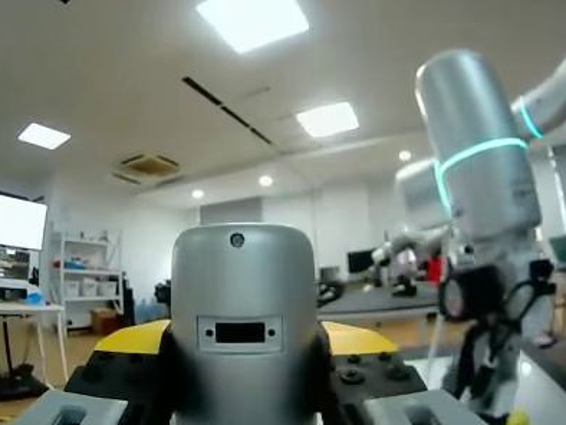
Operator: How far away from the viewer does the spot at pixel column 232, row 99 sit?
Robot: 287.6 centimetres.
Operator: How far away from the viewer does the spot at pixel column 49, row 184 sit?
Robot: 387.8 centimetres.
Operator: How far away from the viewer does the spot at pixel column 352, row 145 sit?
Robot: 407.2 centimetres.
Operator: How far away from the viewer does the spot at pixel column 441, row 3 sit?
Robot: 166.2 centimetres.
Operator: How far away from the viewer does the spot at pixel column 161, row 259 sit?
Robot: 532.5 centimetres.
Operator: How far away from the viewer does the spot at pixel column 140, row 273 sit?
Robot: 492.4 centimetres.
